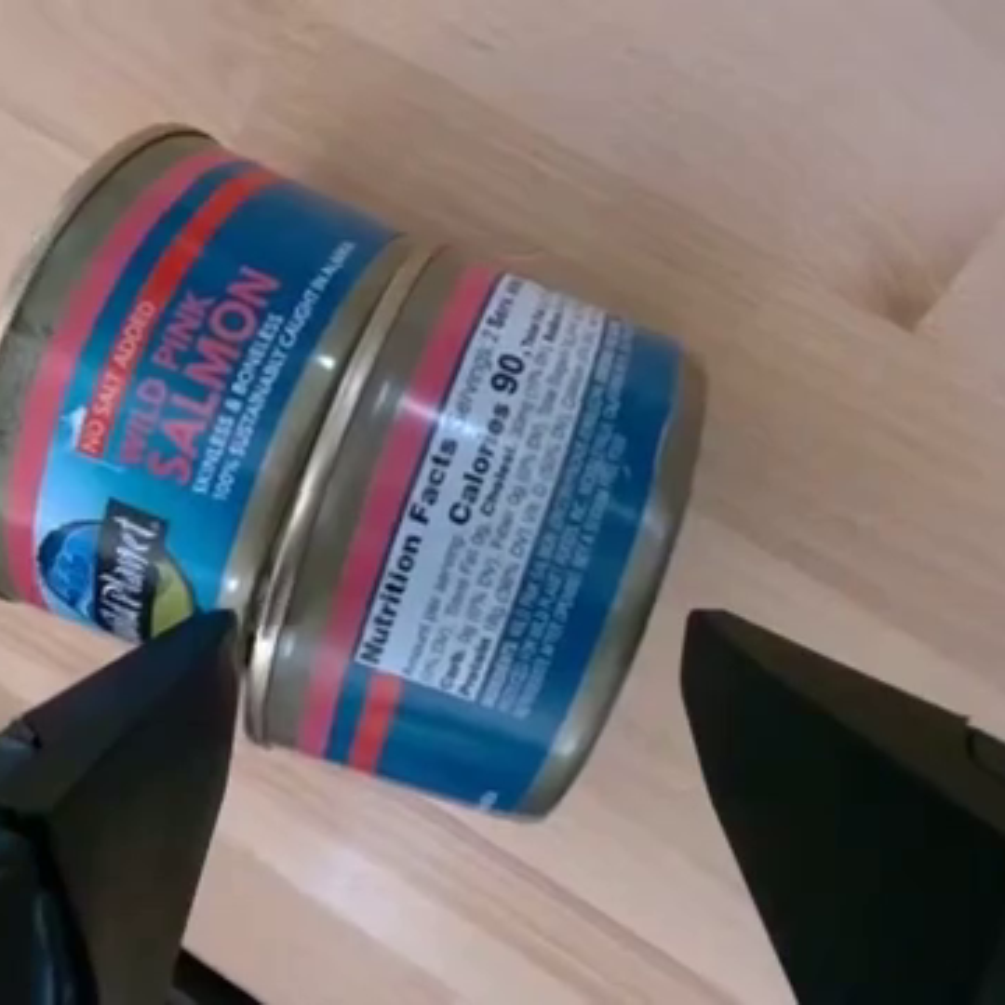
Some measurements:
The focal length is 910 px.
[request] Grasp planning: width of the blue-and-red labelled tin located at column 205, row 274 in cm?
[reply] From the image, the width of the blue-and-red labelled tin located at column 205, row 274 is estimated at 4.3 cm.
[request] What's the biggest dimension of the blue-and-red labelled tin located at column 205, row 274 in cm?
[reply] The overall length of the blue-and-red labelled tin located at column 205, row 274 works out to 7.2 cm.
